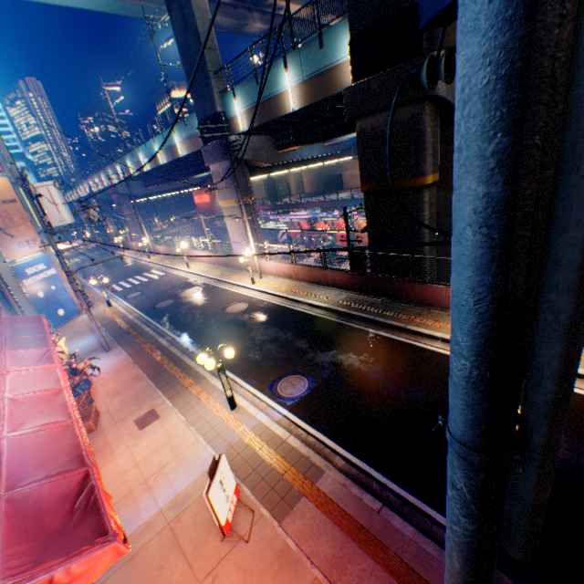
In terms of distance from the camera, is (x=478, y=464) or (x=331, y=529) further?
(x=331, y=529)

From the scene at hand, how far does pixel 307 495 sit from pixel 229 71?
22.4 metres

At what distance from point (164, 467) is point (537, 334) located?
9.08 metres

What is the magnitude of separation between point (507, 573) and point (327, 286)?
12799 millimetres

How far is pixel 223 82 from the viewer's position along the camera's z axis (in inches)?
755

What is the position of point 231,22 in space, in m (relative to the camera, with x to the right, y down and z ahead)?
(-7.05, -31.34, 33.94)

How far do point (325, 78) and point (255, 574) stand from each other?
18.1 metres

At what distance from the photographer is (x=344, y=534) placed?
18.2ft

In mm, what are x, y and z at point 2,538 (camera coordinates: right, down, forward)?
(-2791, 2377, 2812)

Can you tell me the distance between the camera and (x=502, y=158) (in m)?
0.65

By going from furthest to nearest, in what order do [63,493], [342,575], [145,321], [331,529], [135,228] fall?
[135,228], [145,321], [331,529], [342,575], [63,493]

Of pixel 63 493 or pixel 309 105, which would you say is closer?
pixel 63 493

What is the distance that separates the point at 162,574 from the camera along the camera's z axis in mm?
5512

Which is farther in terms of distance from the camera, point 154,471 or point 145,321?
point 145,321

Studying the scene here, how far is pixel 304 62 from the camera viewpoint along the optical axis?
14.7 m

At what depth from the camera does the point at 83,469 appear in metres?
3.77

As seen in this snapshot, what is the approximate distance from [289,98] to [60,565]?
1881 centimetres

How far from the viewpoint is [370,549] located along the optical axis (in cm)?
526

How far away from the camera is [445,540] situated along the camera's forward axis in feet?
4.54

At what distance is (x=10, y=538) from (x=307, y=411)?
6.82 meters

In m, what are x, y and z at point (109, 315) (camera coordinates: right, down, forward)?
(-11.89, 1.52, 19.08)

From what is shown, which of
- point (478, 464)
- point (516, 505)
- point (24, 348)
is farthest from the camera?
point (24, 348)

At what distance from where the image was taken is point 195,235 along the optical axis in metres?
54.3
